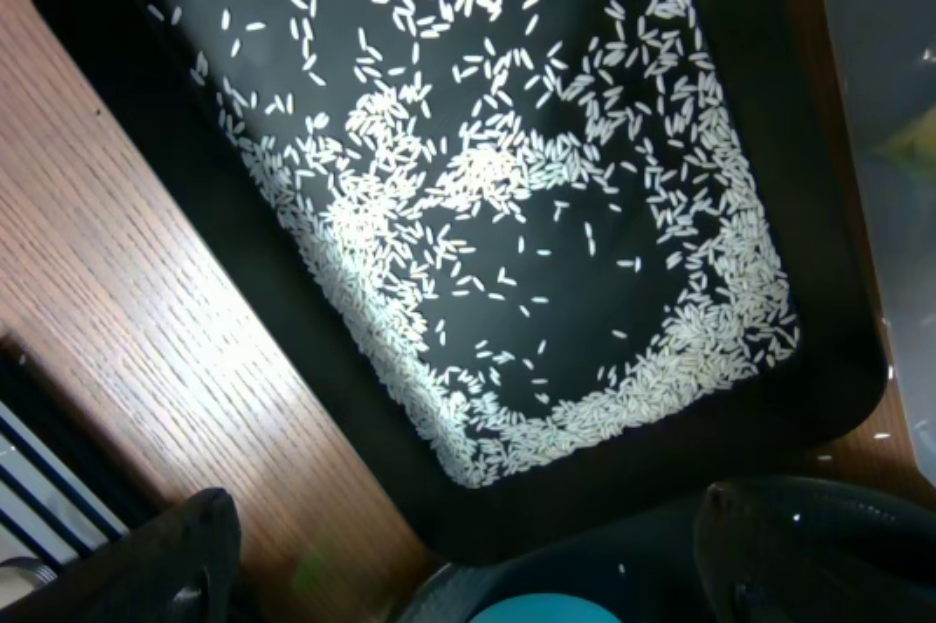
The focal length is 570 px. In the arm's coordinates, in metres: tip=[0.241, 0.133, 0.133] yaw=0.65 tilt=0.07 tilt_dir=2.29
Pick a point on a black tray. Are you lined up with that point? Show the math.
Black tray: at (791, 409)
Going straight down, the gripper lands at: (471, 269)
Gap right in the picture ≈ 0.130 m
Gap up in the picture ≈ -0.051 m
Picture right, in the arm's axes = (cos(yaw), sin(yaw)) = (cos(0.65), sin(0.65)) = (0.796, 0.605)
Picture up, in the arm's axes = (-sin(yaw), cos(yaw)) = (-0.605, 0.796)
Move = gap right × picture right + gap up × picture up = 0.130 × (0.796, 0.605) + (-0.051) × (-0.605, 0.796) = (0.134, 0.038) m
Goal = tip + move = (0.241, 0.133) + (0.134, 0.038) = (0.375, 0.171) m
Length of the move = √(0.134² + 0.038²) = 0.139 m
Lined up (within 0.02 m)? 0.139 ≥ 0.02, so no
